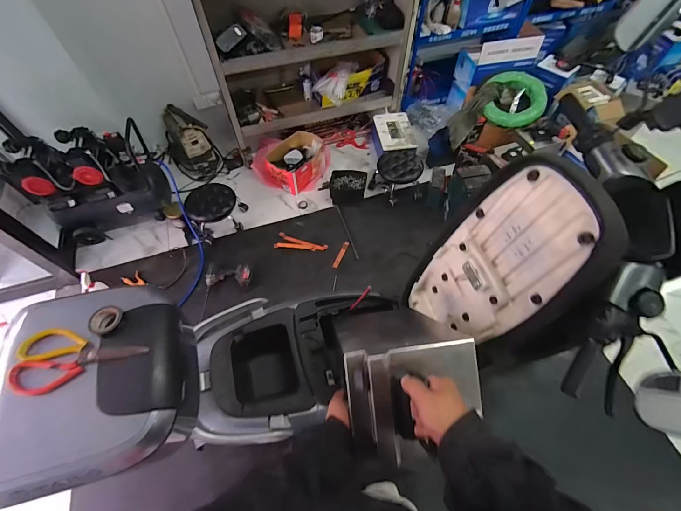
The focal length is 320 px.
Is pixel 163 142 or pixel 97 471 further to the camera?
pixel 163 142

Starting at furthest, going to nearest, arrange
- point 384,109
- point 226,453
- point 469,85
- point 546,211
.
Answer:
point 384,109
point 469,85
point 226,453
point 546,211

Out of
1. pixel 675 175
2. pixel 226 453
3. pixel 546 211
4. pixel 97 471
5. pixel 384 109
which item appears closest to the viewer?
pixel 97 471

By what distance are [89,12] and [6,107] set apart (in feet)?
1.991

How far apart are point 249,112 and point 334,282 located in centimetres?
119.2

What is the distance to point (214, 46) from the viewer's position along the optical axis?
60.16 inches

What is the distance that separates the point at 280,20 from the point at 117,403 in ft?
6.282

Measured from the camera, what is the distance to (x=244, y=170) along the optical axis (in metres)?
2.044

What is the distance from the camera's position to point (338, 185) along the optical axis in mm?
1904

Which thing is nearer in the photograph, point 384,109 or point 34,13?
point 34,13

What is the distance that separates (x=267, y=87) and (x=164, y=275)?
4.256 ft

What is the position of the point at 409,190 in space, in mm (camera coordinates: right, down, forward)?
(415, -393, 1920)

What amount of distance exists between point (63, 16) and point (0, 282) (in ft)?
4.549

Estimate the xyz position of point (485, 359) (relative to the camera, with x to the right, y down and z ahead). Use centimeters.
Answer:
(56.1, 40.1, 123.4)

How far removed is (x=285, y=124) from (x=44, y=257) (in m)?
1.492

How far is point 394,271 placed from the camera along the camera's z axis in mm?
1717

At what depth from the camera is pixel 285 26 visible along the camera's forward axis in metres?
1.737

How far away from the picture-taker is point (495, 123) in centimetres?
180.6

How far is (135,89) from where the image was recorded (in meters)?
1.788

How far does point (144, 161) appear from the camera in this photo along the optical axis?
1642mm

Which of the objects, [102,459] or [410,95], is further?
[410,95]

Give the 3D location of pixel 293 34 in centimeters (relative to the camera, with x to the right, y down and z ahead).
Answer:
(-25.9, -121.2, 174.9)

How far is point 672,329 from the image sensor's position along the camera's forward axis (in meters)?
1.526
